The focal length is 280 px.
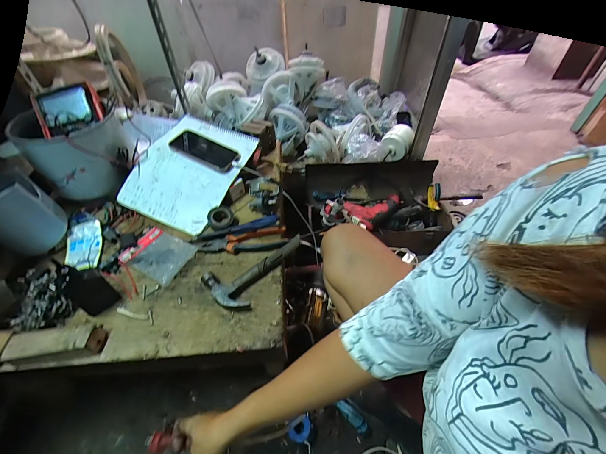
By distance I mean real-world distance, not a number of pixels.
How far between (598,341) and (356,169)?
0.87 m

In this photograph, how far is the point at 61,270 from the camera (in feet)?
1.42

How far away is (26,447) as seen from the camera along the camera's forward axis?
655 millimetres

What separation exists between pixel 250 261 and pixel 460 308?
41.9 centimetres

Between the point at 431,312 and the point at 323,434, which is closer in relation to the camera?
the point at 431,312

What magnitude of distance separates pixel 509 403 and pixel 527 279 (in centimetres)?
8.8

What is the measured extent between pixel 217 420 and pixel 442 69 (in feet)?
3.09

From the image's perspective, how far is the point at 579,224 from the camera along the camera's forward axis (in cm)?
16.6

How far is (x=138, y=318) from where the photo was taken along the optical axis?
1.623 feet

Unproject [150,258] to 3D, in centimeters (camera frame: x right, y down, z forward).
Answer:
(-31.5, 6.6, 58.1)

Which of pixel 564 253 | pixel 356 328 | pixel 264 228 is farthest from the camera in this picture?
pixel 264 228

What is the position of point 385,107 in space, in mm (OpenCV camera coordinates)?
(328, -473, 1113)

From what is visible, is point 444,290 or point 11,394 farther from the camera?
point 11,394

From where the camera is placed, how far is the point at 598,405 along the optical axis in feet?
0.45

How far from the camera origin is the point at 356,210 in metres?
0.91

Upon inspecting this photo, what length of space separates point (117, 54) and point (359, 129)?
36.43 inches

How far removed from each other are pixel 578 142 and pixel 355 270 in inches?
66.52

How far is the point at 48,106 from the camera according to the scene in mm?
644

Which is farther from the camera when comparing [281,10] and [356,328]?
[281,10]

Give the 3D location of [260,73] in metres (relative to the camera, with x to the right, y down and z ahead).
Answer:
(-0.158, -0.567, 1.039)

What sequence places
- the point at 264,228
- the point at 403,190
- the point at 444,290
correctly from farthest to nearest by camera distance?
the point at 403,190 > the point at 264,228 > the point at 444,290

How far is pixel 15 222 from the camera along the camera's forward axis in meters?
0.54

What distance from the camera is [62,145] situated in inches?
22.32
